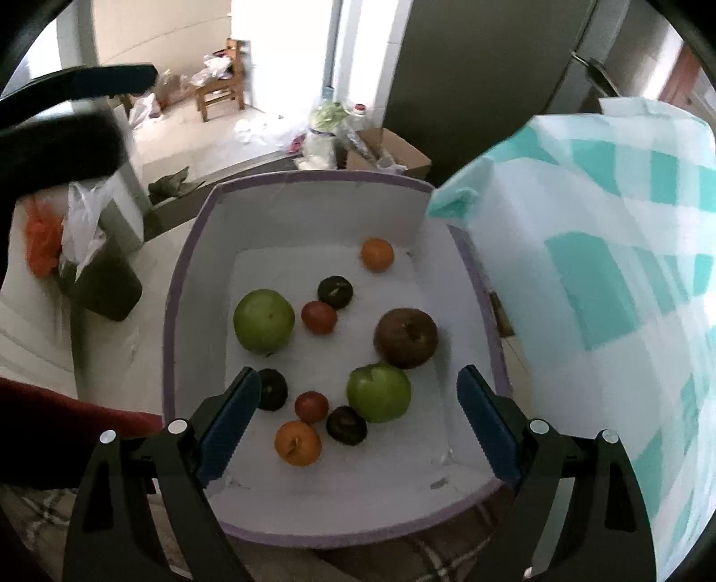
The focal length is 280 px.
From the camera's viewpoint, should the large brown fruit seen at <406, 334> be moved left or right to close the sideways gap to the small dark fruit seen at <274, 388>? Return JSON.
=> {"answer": "left"}
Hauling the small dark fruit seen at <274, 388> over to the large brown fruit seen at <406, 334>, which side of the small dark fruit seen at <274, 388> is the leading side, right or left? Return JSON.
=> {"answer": "right"}
